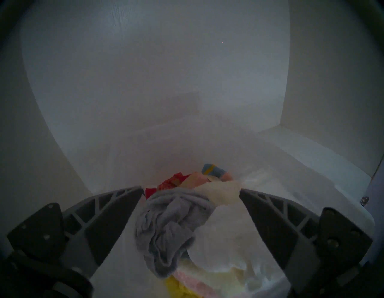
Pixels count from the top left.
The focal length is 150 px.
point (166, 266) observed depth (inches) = 8
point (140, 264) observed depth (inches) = 12
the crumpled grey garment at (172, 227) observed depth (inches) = 9
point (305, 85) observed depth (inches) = 22
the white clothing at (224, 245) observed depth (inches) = 8
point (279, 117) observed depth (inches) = 30
